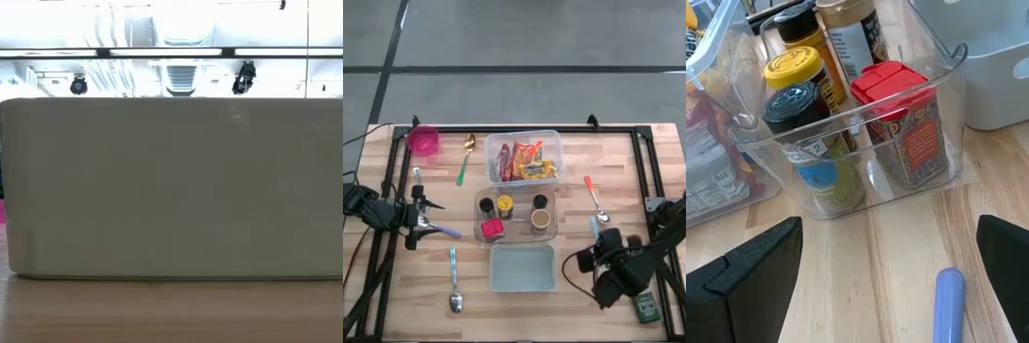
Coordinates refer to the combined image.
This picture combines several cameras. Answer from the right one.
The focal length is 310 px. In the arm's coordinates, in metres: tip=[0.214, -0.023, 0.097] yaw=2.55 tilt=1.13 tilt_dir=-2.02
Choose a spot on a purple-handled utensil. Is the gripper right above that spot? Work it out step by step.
Purple-handled utensil: pixel (949, 303)
Where the gripper would land: (933, 325)
Offset right in the picture ≈ 0.012 m
Offset up in the picture ≈ 0.011 m
Picture right, in the arm's axes = (cos(yaw), sin(yaw)) = (cos(2.55), sin(2.55)) = (-0.830, 0.558)
Picture up, in the arm's axes = (-sin(yaw), cos(yaw)) = (-0.558, -0.830)
Move = offset right × picture right + offset up × picture up = 0.012 × (-0.830, 0.558) + 0.011 × (-0.558, -0.830) = (-0.016, -0.002) m
New position = tip + move = (0.214, -0.023) + (-0.016, -0.002) = (0.198, -0.025) m
Length of the move = √((-0.016)² + (-0.002)²) = 0.016 m
Lined up (within 0.02 m)? 0.016 < 0.02, so yes
